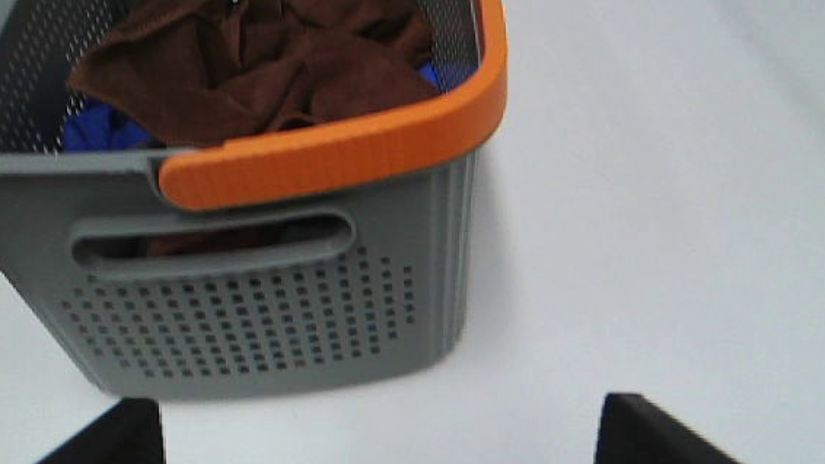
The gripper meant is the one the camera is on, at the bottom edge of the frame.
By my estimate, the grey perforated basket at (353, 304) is 14.1 inches from the camera.
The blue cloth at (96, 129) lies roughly 15.6 inches from the fingertips.
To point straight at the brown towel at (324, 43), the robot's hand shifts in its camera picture up.
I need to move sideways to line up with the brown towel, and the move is 1.2 inches to the left.
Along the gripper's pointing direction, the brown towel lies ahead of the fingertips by 16.0 inches.
